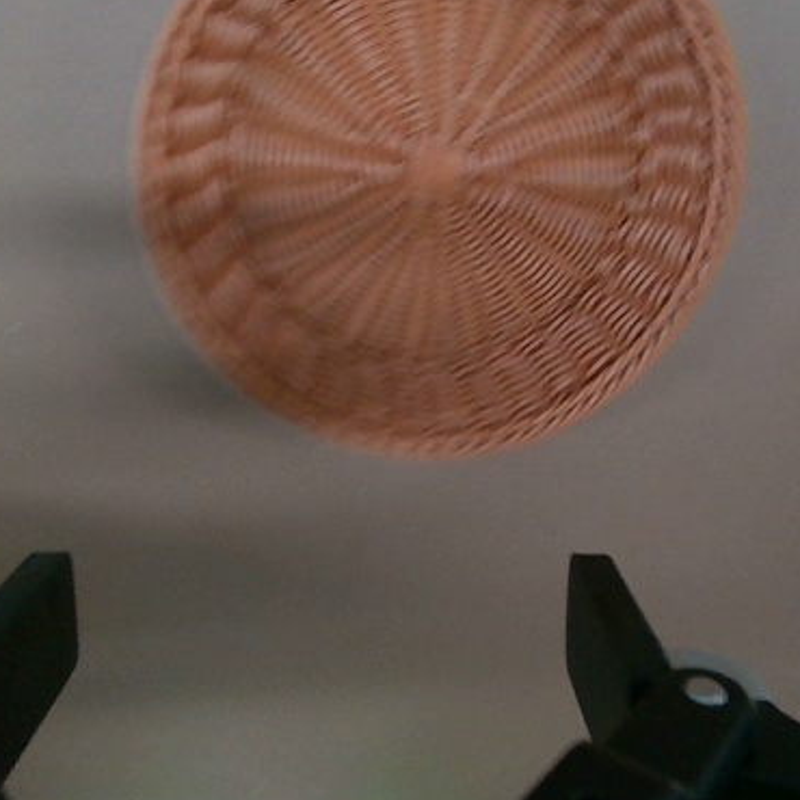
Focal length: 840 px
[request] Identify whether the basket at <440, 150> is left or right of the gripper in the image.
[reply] Right
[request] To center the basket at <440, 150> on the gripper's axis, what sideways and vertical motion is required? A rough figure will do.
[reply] 4cm right; 8cm up
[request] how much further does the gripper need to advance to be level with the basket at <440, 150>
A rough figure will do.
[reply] 29cm
